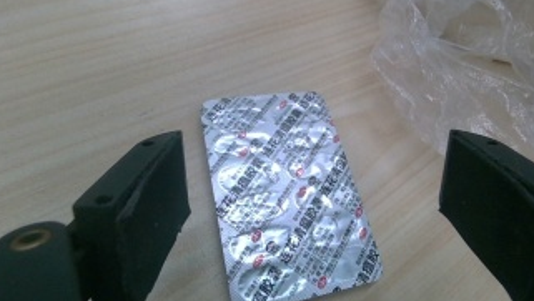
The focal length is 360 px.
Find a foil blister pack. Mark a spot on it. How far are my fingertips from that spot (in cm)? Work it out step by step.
Where the fingertips would meet: at (310, 153), depth ≈ 11.4 cm
Foil blister pack: at (298, 241), depth ≈ 13.3 cm
Forward = object depth − fingertip depth = 13.3 − 11.4 = 1.9 cm
Right of the fingertips ≈ -0.3 cm
Down from the fingertips ≈ 3.4 cm
Total distance = √(forward² + right² + down²) = √(1.9² + (-0.3)² + 3.4²) = 3.9 cm
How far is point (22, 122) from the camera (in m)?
0.144
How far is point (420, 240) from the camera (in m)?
0.153
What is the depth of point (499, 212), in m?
0.076
